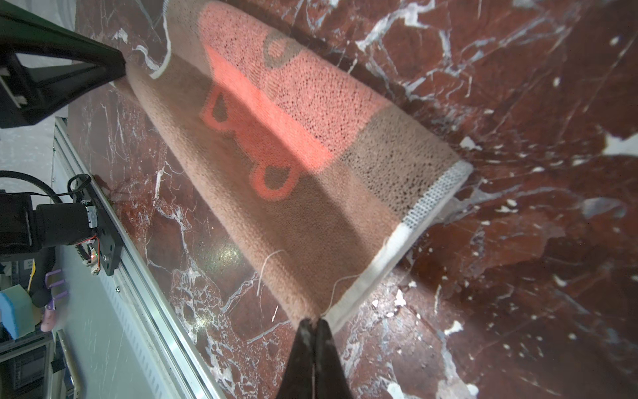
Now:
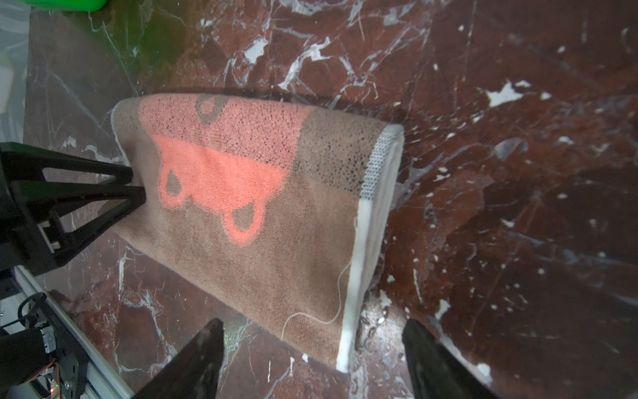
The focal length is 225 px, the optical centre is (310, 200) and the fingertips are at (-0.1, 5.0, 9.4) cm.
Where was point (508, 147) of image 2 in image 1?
[601, 206]
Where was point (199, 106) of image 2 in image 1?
[268, 43]
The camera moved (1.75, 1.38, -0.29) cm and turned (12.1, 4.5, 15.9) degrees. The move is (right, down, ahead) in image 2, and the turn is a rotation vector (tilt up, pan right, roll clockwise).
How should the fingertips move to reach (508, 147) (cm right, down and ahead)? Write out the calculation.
Same point in image 1: (601, 206)
Lens distortion: small
Corrected for the turn = (601, 206) rotated by (-12.1, -4.5, -15.9) degrees = (554, 180)
Parallax in x = 554 - 508 = 46 px
Pixels from centre = 554 - 310 = 244 px
Depth = (focal length * move right - pixels from centre * move ahead) / parallax = (225 * 1.75 - 244 * (-0.29)) / 46 = (393.75 - (-70.76)) / 46 = 464.51 / 46 = 10.1 cm
Right of the camera = (x - centre x) * depth / focal length = (508 - 310) * 10.1 / 225 = 8.9 cm
Down from the camera = (y - centre y) * depth / focal length = (147 - 200) * 10.1 / 225 = -2.4 cm
Offset = (right, down, depth) - fingertips = (8.9, -2.4, 10.1) - (-0.1, 5.0, 9.4) = (9.0, -7.4, 0.7) cm
Would closing now pinch that exact spot? no
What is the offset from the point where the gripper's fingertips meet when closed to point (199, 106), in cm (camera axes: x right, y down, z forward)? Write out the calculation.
Same point in image 1: (268, 43)
Lens distortion: small
Corrected for the turn = (268, 43) rotated by (-12.1, -4.5, -15.9) degrees = (223, 120)
Parallax in x = 223 - 199 = 24 px
Pixels from centre = 223 - 310 = -87 px
Depth = (focal length * move right - pixels from centre * move ahead) / parallax = (225 * 1.75 - (-87) * (-0.29)) / 24 = (393.75 - 25.23) / 24 = 368.52 / 24 = 15.4 cm
Right of the camera ~ -7.6 cm
Down from the camera ~ -6.0 cm
Offset = (right, down, depth) - fingertips = (-7.6, -6.0, 15.4) - (-0.1, 5.0, 9.4) = (-7.5, -11.0, 6.0) cm
Would closing now pinch that exact spot? no
